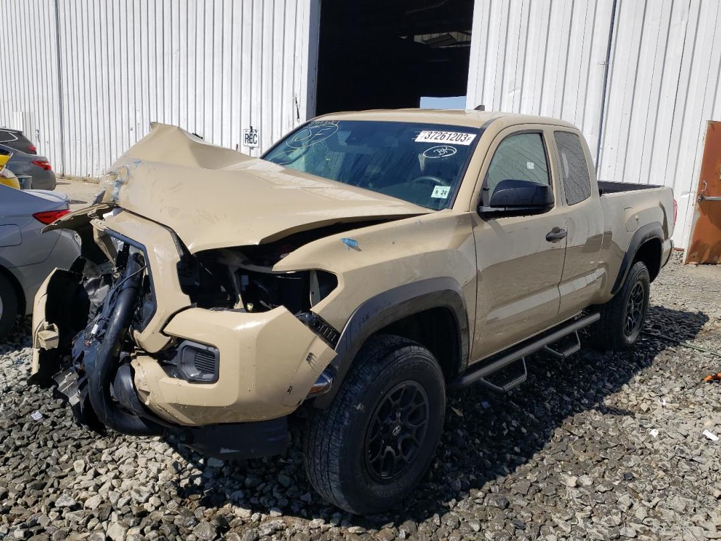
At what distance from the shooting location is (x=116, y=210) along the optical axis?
3.38 metres

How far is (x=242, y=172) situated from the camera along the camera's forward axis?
11.4 ft

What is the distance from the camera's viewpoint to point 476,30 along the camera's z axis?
1192 centimetres

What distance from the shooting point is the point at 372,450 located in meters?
3.01

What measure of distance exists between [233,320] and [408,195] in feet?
4.93

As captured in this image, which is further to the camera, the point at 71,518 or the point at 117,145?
the point at 117,145

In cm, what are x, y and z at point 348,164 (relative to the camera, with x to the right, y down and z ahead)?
(-7, -66, 399)

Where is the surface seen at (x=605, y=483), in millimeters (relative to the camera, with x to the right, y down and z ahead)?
(1381, 1203, 3602)

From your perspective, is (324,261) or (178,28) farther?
(178,28)

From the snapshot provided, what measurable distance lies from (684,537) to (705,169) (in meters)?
8.61

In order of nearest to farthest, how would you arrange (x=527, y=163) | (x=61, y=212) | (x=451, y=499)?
(x=451, y=499), (x=527, y=163), (x=61, y=212)

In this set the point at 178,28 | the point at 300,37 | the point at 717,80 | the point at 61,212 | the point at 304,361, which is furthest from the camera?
the point at 178,28

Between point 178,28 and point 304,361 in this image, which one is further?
point 178,28

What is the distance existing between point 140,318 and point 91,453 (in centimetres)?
123

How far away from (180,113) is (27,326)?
12766 mm

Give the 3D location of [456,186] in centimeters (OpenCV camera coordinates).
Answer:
(53, -46, 353)

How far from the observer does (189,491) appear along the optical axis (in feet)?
10.5

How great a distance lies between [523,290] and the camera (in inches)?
154

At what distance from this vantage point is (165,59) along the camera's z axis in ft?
56.4

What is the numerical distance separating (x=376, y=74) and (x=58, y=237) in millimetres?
19805

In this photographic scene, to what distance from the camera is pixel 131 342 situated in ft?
9.09

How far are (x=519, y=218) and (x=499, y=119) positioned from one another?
0.66 metres

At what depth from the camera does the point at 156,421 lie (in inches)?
104
